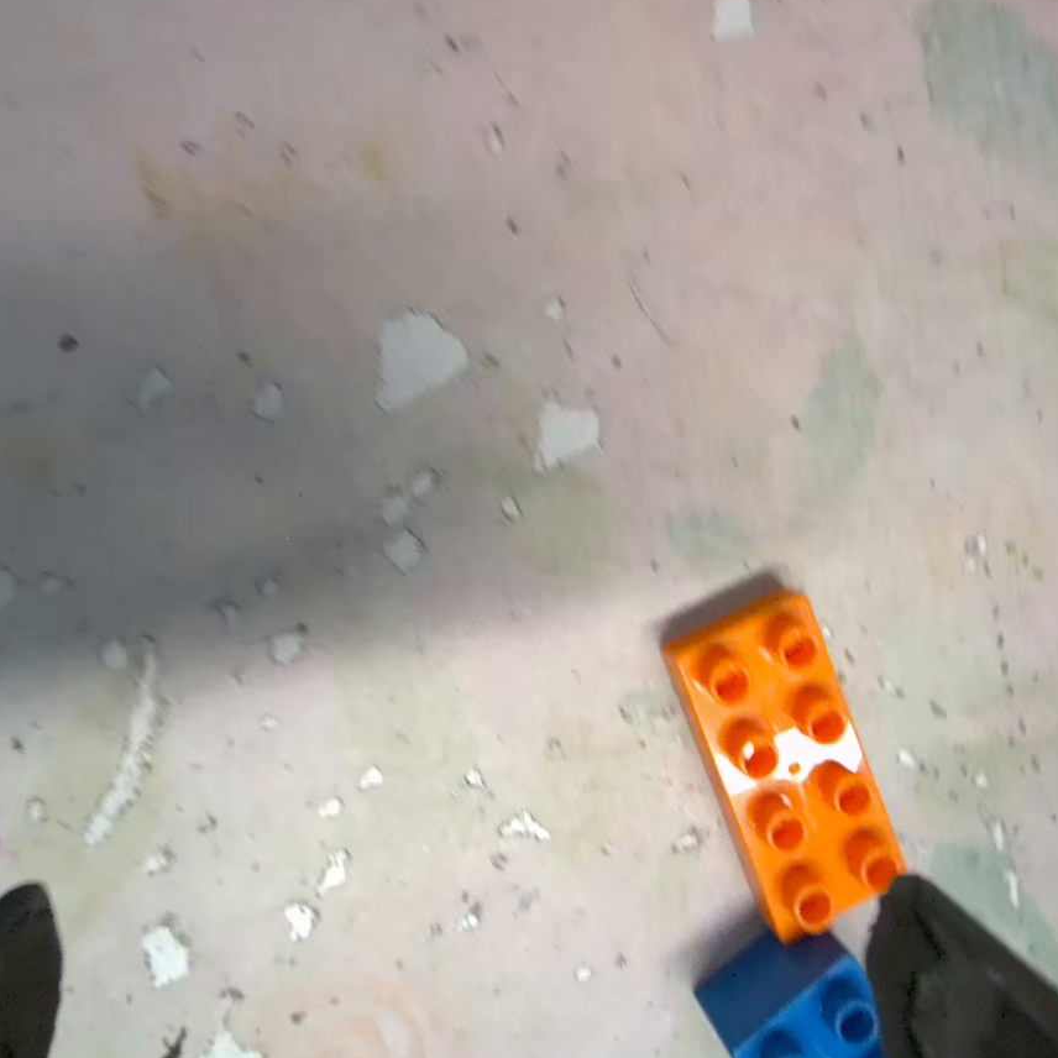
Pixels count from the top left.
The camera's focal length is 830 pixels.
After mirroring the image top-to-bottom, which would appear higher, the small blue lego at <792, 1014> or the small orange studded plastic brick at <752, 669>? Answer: the small blue lego
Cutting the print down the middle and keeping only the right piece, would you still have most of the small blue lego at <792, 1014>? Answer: yes
